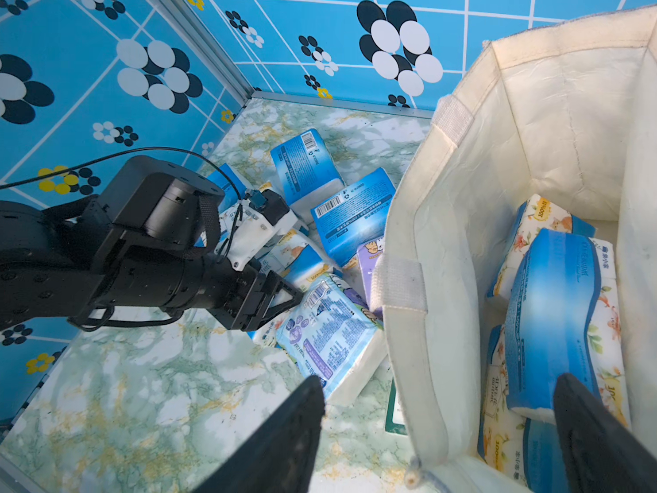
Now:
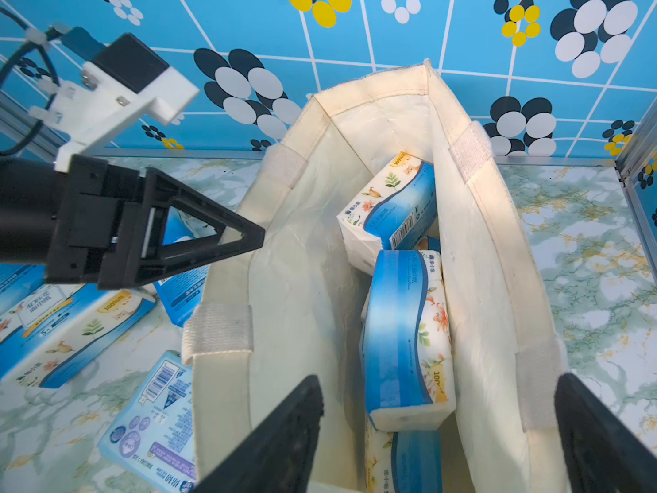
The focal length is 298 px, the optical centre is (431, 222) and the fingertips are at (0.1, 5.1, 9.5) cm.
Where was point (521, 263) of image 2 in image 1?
out of view
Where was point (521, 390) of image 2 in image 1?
out of view
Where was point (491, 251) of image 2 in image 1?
out of view
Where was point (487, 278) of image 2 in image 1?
out of view
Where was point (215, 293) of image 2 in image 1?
[393, 245]
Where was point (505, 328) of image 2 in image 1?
out of view
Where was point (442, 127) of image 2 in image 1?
out of view
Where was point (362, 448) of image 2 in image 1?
[483, 415]
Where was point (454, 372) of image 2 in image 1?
[627, 391]
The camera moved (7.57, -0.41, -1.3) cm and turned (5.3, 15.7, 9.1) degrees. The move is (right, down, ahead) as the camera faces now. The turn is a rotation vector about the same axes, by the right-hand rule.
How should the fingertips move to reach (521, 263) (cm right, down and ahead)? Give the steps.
In image 1: out of view, so can't triangulate
Depth by eye ≈ 19.3 cm
Right of the camera ≈ 5.8 cm
Down from the camera ≈ 2.5 cm
Offset = (right, down, depth) − fingertips = (5.8, 2.5, 19.3) − (0.1, 5.1, 9.5) = (5.7, -2.6, 9.8) cm
Between the fingers? no
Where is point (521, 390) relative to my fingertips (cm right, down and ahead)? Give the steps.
In image 1: out of view, so can't triangulate
Depth by eye ≈ 16.3 cm
Right of the camera ≈ 4.9 cm
Down from the camera ≈ 8.6 cm
Offset = (right, down, depth) − fingertips = (4.9, 8.6, 16.3) − (0.1, 5.1, 9.5) = (4.8, 3.5, 6.8) cm
Between the fingers? no
